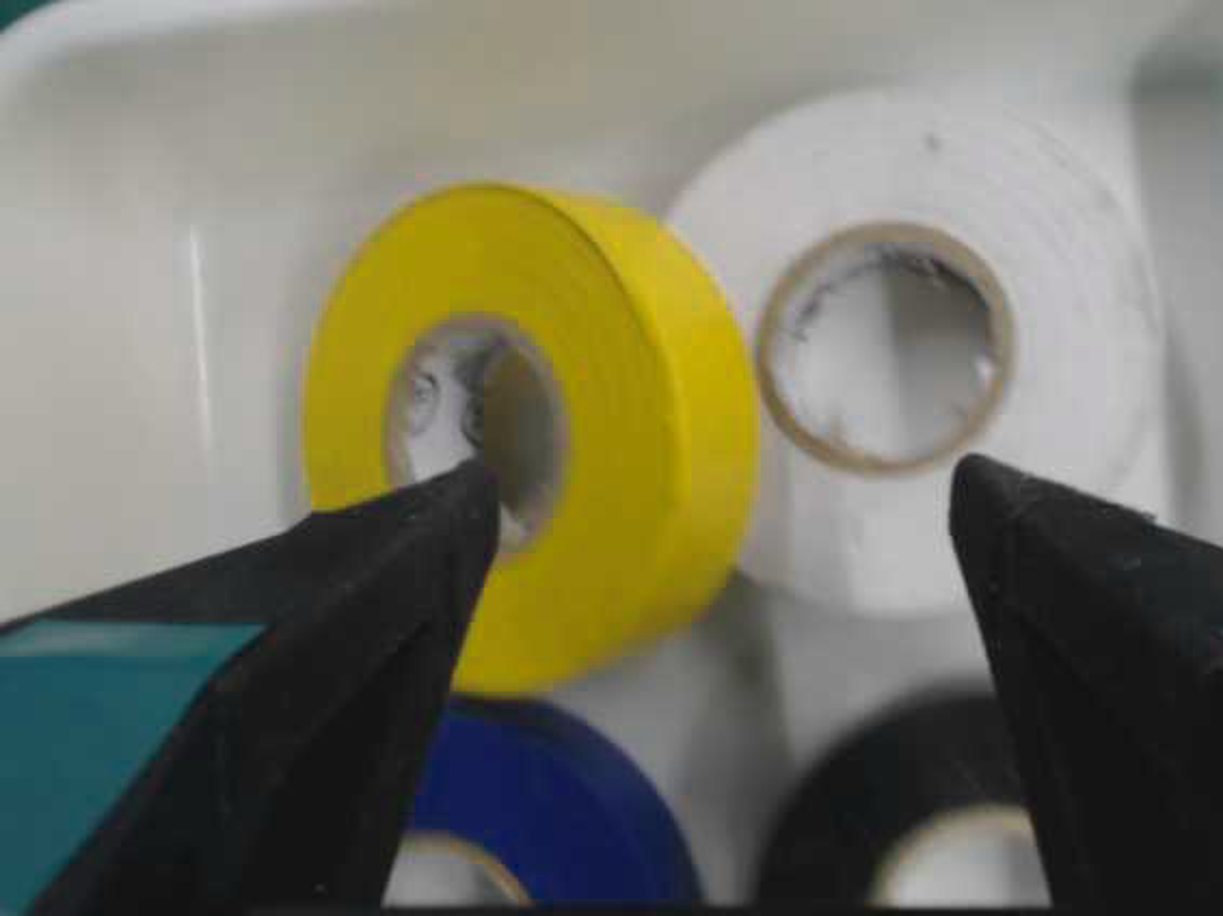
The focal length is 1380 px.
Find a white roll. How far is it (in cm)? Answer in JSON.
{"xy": [934, 277], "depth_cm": 19.8}
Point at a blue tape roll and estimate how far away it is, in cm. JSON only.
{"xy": [526, 783], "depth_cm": 20.3}
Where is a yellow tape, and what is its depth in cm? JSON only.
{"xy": [632, 329], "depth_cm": 17.9}
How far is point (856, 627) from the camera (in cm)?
21.1
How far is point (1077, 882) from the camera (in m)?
0.13
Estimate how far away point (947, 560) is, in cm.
19.1
